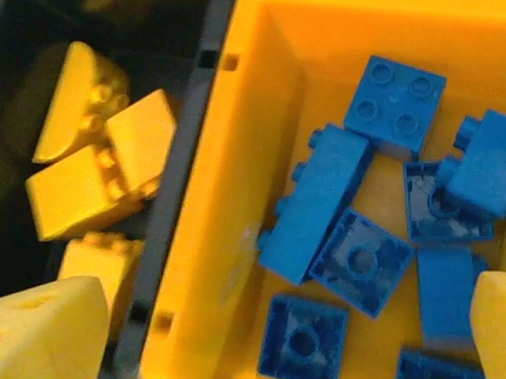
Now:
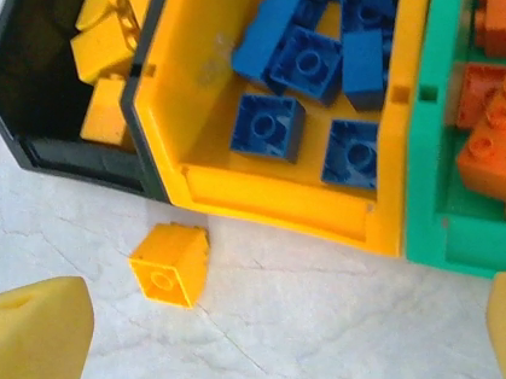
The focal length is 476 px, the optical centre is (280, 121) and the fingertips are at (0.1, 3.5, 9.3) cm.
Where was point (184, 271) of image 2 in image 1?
out of view
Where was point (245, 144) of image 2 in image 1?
[278, 369]
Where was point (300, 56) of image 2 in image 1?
[349, 248]
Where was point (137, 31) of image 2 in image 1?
[120, 175]
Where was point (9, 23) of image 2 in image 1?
out of view
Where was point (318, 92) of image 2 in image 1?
[376, 311]
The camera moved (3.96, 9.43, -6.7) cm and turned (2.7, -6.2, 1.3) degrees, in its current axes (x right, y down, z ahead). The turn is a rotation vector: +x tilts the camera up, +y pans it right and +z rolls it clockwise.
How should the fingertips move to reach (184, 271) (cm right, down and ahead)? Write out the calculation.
Match in image 1: out of view, so can't triangulate
Depth by eye ≈ 24.5 cm
Right of the camera = (x − centre x) × depth / focal length = (184 − 280) × 24.5 / 476 = -4.9 cm
Down from the camera = (y − centre y) × depth / focal length = (271 − 121) × 24.5 / 476 = 7.7 cm
Offset = (right, down, depth) − fingertips = (-4.9, 7.7, 24.5) − (0.1, 3.5, 9.3) = (-5.0, 4.2, 15.2) cm
Between the fingers? no
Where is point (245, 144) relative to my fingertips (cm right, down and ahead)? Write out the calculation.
Match in image 1: (278, 369)
Lens distortion: small
With the camera's turn undone = (278, 369) rotated by (-2.7, 6.2, -1.3) degrees = (336, 399)
Disparity in y = 399 − 144 = 255 px
Pixels from centre = 399 − 121 = 278 px
Depth = (focal length × move down − pixels from centre × move ahead) / disparity = (476 × 9.43 − 278 × (-6.7)) / 255 = (4488.68 − (-1862.6)) / 255 = 6351.28 / 255 = 24.9 cm
Right of the camera = (x − centre x) × depth / focal length = (245 − 280) × 24.9 / 476 = -1.8 cm
Down from the camera = (y − centre y) × depth / focal length = (144 − 121) × 24.9 / 476 = 1.2 cm
Offset = (right, down, depth) − fingertips = (-1.8, 1.2, 24.9) − (0.1, 3.5, 9.3) = (-1.9, -2.3, 15.6) cm
Between the fingers? no
